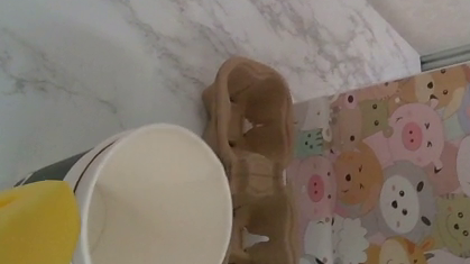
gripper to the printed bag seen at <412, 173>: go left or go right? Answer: Right, I think.
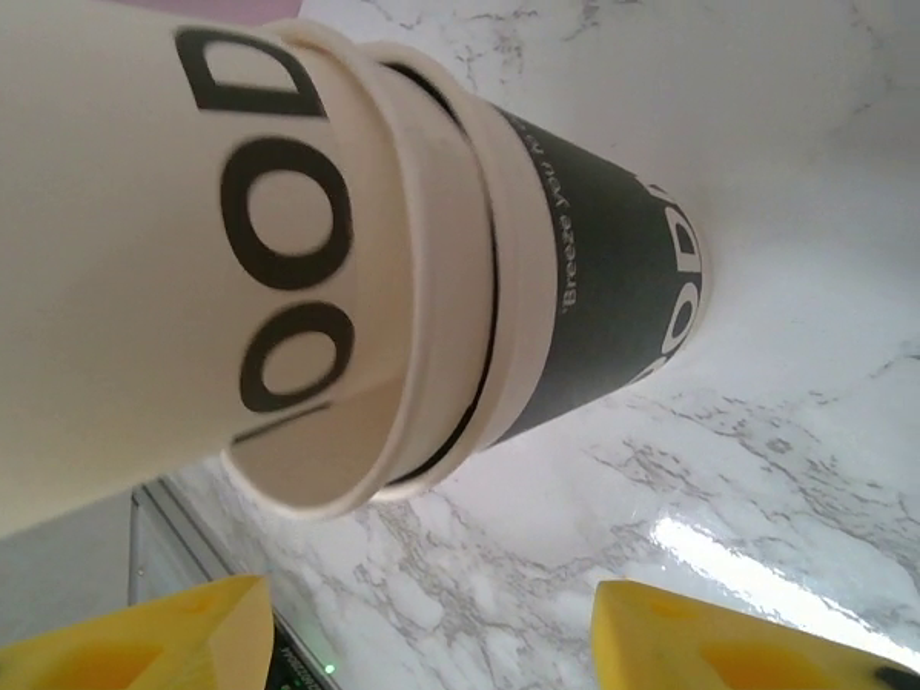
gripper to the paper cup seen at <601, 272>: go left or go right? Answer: Right, I think.
